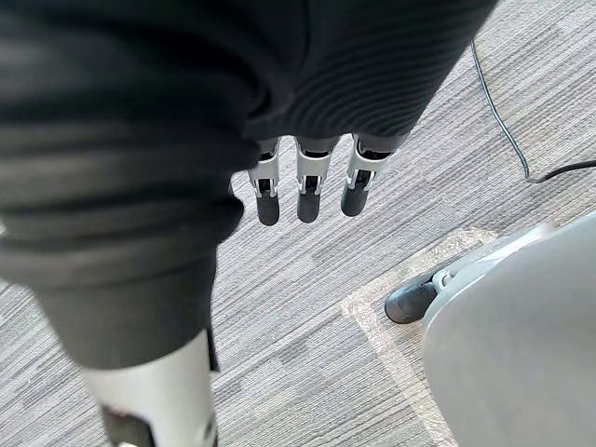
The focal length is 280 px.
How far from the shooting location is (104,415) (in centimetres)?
6.1

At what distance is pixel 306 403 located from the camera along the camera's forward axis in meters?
0.579

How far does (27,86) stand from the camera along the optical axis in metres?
0.034

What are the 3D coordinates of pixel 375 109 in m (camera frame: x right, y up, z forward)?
(0.022, 0.031, 0.071)

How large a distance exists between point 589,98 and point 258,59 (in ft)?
2.334

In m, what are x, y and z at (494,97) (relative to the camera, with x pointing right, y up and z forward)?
(0.383, 0.257, 0.525)

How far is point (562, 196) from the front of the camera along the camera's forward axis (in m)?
0.474

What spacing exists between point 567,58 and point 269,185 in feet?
2.209

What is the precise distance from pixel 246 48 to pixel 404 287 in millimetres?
534

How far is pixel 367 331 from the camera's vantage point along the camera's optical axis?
55.4 cm

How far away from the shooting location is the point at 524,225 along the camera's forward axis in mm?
488

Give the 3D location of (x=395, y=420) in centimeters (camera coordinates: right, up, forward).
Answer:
(19.6, -34.4, 52.2)

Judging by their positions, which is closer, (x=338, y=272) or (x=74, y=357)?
(x=74, y=357)

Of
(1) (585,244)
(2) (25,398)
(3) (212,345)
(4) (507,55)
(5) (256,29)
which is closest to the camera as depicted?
(5) (256,29)

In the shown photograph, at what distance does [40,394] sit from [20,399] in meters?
0.117

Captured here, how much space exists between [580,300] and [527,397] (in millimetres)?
58

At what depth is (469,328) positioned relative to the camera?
0.166 m

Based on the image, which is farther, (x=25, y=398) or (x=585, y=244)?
(x=25, y=398)

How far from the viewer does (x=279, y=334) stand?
0.613m

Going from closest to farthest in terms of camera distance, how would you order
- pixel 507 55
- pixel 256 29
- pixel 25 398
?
1. pixel 256 29
2. pixel 507 55
3. pixel 25 398

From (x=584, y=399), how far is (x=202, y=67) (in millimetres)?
194

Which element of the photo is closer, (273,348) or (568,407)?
(568,407)

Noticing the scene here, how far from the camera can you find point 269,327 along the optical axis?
623 millimetres
